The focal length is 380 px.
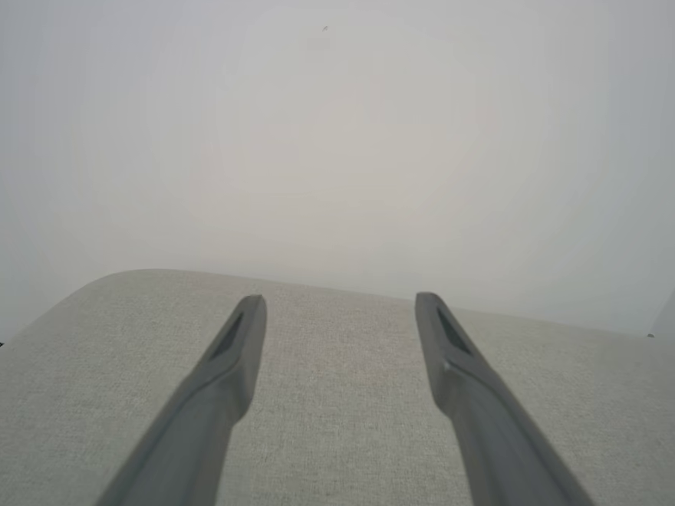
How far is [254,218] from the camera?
62.0cm

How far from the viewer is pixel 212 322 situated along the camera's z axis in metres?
0.394

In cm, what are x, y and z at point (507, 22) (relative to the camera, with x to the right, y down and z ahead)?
(23.3, -31.8, 49.5)

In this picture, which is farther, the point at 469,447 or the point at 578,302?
the point at 578,302

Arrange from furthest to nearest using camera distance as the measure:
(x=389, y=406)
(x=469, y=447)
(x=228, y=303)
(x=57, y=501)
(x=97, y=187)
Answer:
1. (x=97, y=187)
2. (x=228, y=303)
3. (x=389, y=406)
4. (x=57, y=501)
5. (x=469, y=447)

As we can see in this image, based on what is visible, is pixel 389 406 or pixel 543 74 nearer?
pixel 389 406

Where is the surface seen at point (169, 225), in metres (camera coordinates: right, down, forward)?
(-0.277, -0.047, 0.621)

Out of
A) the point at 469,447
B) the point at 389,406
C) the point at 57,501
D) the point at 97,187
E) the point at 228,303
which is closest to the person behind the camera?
the point at 469,447

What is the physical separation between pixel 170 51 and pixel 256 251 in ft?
1.045

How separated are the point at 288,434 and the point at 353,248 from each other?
404mm

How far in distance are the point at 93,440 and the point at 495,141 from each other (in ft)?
1.984

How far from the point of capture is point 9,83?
51.3 centimetres

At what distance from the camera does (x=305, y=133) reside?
1.847ft

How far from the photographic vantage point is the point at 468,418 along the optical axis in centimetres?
7.4

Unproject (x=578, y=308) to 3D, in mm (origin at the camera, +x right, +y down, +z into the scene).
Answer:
(477, 110, 732)

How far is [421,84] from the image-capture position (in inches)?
21.04

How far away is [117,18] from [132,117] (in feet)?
0.420

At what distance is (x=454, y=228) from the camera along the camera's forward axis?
0.642m

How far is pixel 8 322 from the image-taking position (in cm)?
69.1

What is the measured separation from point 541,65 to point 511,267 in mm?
340

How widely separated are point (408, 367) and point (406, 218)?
32.9 centimetres

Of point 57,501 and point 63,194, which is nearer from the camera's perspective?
point 57,501

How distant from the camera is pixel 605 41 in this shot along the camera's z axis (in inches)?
20.27
